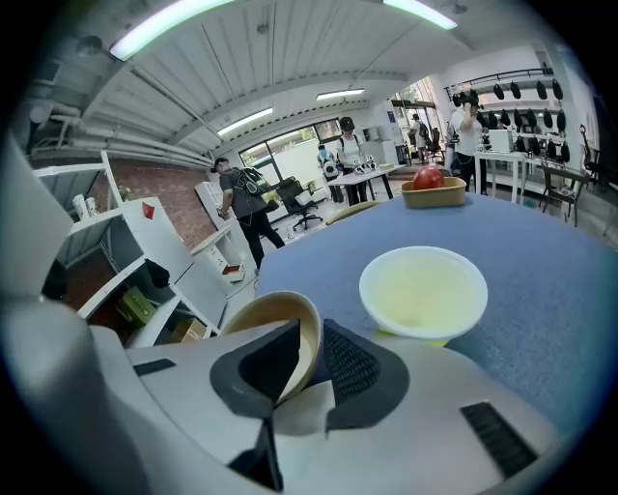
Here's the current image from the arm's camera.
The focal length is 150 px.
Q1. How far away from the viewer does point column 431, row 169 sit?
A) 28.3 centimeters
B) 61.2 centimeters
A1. A

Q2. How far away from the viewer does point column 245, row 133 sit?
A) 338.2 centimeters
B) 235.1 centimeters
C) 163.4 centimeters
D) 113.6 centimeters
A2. A

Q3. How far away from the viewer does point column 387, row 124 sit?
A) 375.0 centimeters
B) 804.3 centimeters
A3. A

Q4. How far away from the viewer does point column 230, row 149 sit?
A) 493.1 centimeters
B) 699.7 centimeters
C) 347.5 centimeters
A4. C

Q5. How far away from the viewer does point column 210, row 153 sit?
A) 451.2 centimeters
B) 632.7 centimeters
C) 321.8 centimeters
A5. C

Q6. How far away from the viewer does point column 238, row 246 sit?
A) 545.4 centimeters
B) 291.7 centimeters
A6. B

